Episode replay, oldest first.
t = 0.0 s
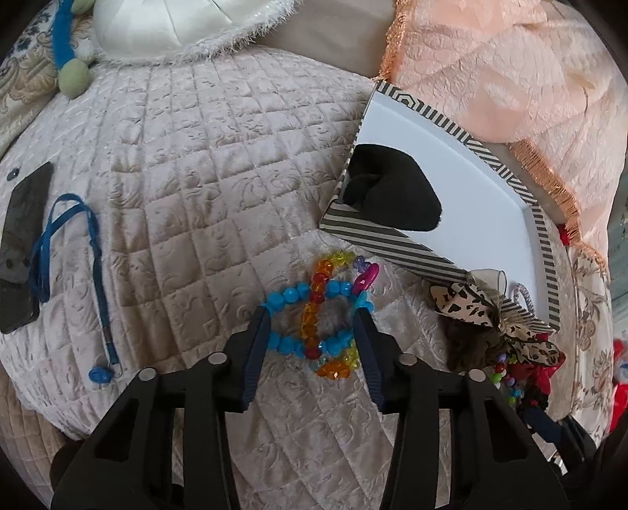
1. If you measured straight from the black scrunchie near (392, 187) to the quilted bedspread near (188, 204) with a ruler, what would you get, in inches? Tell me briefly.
Roughly 5.2 inches.
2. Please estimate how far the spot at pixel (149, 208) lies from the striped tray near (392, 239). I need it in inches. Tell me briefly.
roughly 6.6 inches
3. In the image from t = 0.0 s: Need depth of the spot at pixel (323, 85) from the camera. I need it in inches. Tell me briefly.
Depth: 10.3 inches.
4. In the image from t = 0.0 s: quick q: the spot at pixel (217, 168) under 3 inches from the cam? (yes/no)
No.
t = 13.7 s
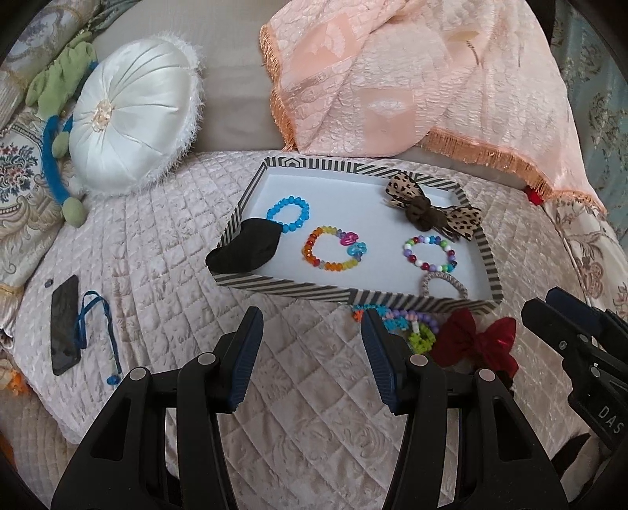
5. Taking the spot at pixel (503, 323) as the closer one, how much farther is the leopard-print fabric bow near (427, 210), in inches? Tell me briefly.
Approximately 4.2 inches.
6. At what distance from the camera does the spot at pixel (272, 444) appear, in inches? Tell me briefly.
Close to 6.2 inches.
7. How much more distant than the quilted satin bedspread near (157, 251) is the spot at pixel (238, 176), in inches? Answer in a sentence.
It's 4.3 inches farther away.
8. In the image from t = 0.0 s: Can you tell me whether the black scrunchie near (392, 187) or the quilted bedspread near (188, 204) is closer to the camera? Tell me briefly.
the black scrunchie
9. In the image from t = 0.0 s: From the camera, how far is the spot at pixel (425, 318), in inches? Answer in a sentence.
I'd estimate 6.5 inches.
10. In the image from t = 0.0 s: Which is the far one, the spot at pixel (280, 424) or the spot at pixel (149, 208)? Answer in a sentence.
The spot at pixel (149, 208) sits farther back.
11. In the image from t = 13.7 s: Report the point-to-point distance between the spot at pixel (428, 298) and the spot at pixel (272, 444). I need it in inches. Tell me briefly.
Around 7.7 inches, point to point.
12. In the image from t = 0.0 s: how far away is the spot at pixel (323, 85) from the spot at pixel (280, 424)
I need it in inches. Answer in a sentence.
I'd say 13.9 inches.
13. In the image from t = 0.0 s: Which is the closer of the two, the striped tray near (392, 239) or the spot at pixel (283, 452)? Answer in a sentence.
I'd say the spot at pixel (283, 452).
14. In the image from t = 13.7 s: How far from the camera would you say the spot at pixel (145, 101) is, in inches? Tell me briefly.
11.7 inches, roughly.
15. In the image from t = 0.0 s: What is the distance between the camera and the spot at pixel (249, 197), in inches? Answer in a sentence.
The depth is 6.6 inches.
